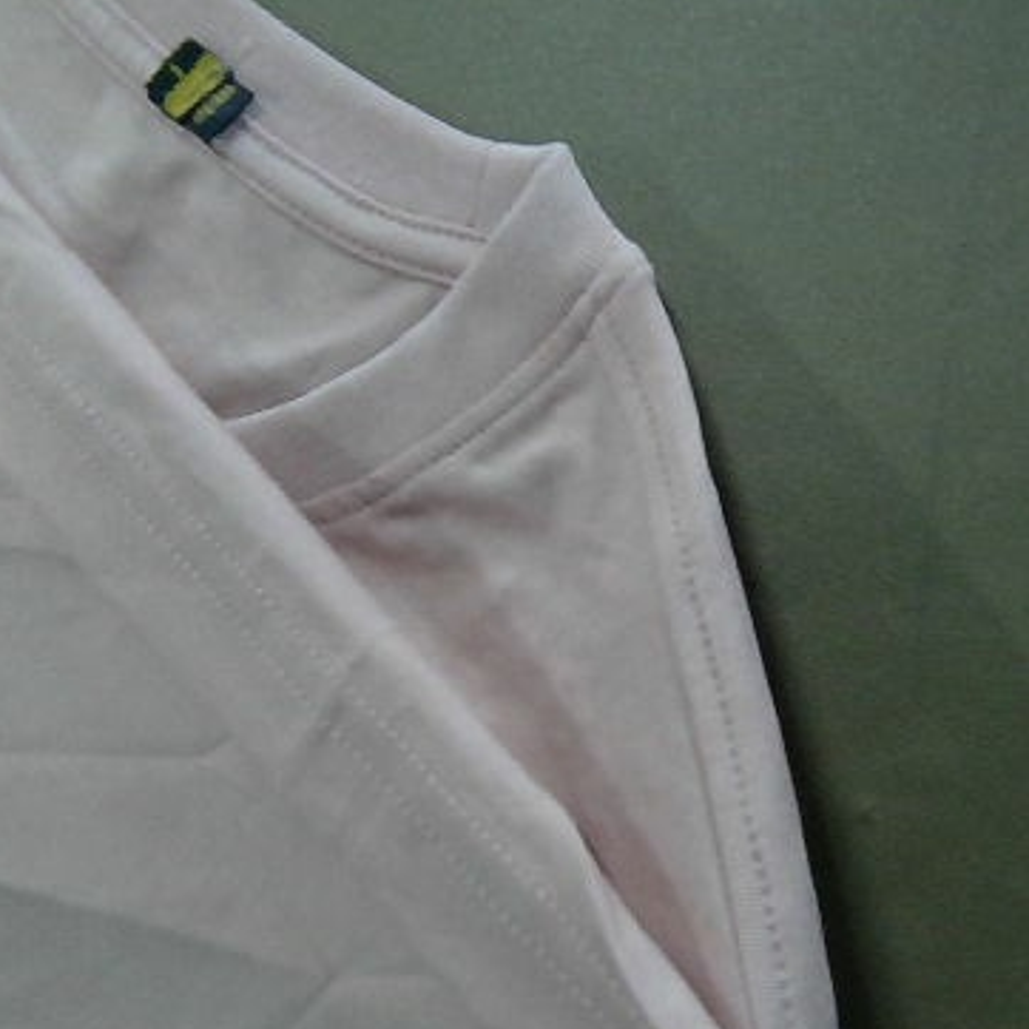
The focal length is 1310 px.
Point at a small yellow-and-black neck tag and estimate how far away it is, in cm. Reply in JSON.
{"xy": [197, 89], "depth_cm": 21.9}
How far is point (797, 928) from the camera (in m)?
0.172
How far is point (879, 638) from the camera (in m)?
0.190
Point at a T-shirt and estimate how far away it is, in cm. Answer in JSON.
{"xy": [271, 822], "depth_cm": 20.7}
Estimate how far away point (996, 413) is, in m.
0.188
